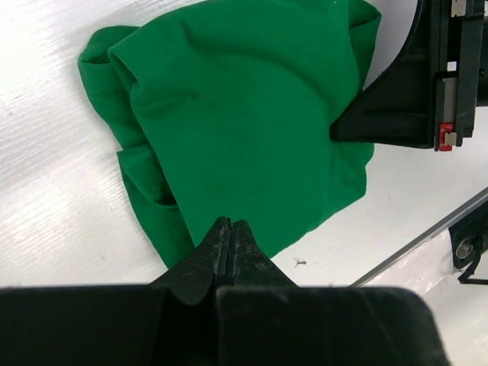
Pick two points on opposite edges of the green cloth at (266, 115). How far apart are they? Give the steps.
True span ≈ 17.9 cm
Endpoints: (119, 164), (360, 84)
Span in pixels = √((360 − 119)² + (164 − 84)²) = 254 px
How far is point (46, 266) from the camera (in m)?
0.241
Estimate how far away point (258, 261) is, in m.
0.092
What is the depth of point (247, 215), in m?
0.244
